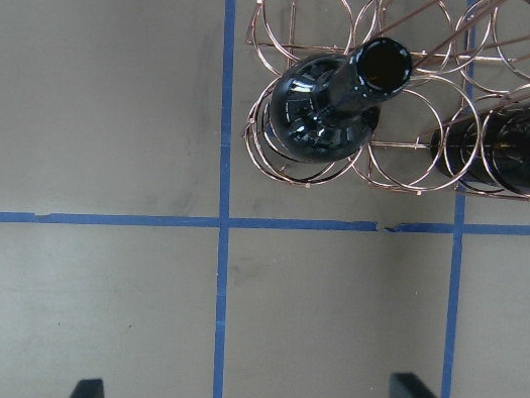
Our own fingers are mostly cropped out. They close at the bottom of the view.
sideways + vertical offset from gripper axis to the bottle at (324, 100)
Measure in centimetres. 5.3 cm to the right and 11.3 cm up
How far must the end effector move forward until its tips are level with the bottle at (324, 100)? Measure in centimetres. 11.6 cm
